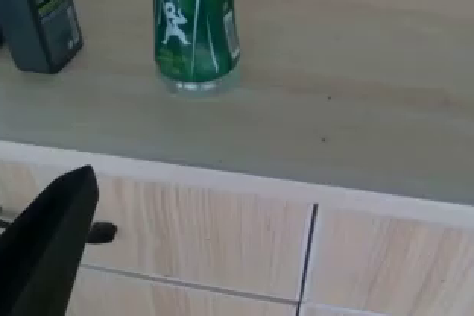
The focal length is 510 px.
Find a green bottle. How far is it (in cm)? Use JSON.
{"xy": [195, 32], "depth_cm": 37.2}
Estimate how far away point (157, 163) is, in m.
0.37
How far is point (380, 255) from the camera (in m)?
0.41
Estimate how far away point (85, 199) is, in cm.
11.9
